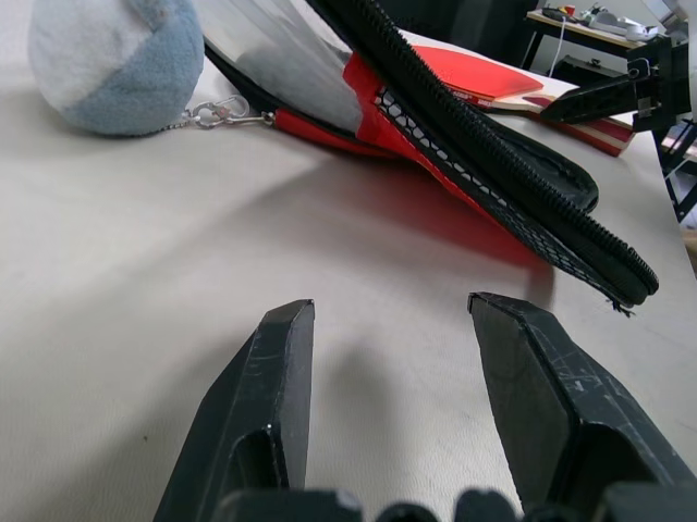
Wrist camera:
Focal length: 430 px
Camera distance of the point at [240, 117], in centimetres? 24 cm.
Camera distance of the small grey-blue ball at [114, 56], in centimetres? 16 cm.
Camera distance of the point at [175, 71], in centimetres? 18 cm.
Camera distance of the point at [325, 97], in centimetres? 22 cm.
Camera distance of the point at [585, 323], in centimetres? 17 cm.
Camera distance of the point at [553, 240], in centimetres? 12 cm.
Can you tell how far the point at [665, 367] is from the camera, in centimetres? 17 cm.
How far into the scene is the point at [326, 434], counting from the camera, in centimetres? 11 cm.
